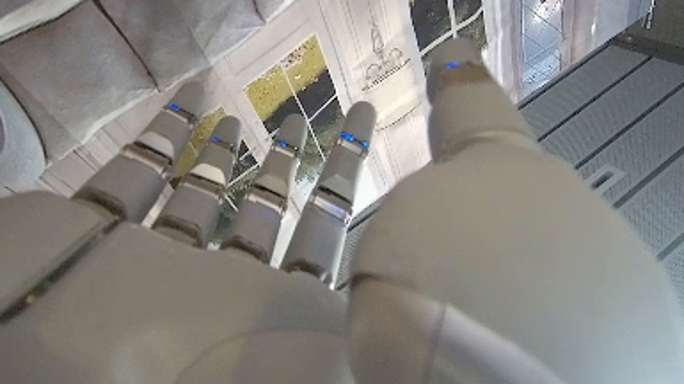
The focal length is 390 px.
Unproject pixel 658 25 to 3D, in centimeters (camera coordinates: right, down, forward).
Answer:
(146.8, -73.4, 200.5)

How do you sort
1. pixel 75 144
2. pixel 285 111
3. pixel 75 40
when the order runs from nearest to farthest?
pixel 75 40
pixel 75 144
pixel 285 111

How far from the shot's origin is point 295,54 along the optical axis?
624mm

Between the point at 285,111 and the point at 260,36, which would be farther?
the point at 285,111

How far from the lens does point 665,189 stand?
1.661 meters

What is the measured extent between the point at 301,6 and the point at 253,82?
0.435 ft

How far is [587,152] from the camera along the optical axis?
1779 millimetres

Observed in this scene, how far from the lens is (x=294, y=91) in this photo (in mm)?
656

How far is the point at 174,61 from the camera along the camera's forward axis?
53.6cm

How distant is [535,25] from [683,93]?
1.402 meters

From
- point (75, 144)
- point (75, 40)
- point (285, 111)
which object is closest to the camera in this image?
point (75, 40)

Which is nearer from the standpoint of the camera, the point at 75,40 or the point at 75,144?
the point at 75,40

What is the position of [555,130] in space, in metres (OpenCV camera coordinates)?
(0.924, -0.260, 1.861)

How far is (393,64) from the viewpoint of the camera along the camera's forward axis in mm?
763

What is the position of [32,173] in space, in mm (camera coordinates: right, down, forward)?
(-436, -24, 505)

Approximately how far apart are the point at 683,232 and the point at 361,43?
4.884ft

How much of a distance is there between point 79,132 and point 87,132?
1.2cm

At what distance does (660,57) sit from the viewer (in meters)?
2.005

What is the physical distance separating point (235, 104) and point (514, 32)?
64.3 cm

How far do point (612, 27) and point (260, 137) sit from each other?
969 mm

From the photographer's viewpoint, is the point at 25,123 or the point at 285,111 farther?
the point at 285,111

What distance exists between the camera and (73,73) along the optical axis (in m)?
0.494

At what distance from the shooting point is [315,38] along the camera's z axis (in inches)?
24.95
